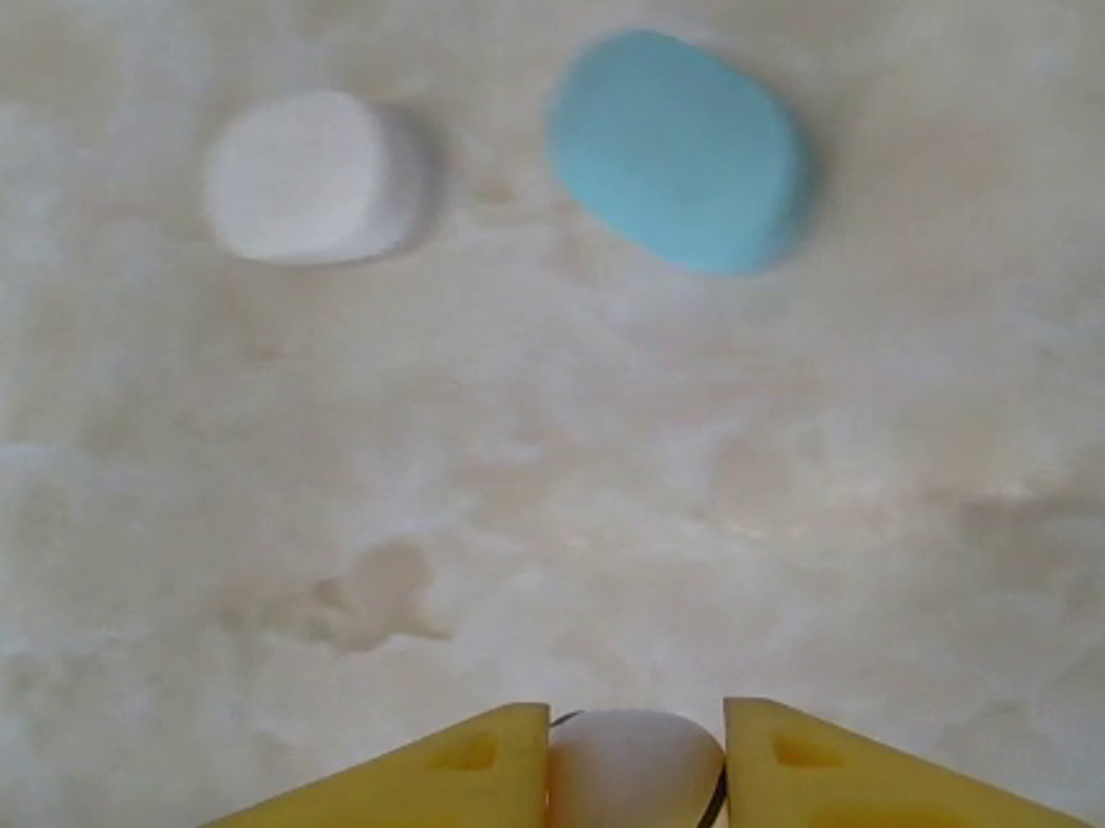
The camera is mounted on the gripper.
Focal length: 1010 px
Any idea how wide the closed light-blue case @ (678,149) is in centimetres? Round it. Approx. 4 cm
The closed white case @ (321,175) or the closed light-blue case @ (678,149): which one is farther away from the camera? The closed white case
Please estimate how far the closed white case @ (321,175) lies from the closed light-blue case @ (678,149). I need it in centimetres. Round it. Approx. 9 cm
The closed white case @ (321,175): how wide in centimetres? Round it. Approx. 4 cm
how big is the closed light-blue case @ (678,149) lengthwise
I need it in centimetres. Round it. Approx. 6 cm
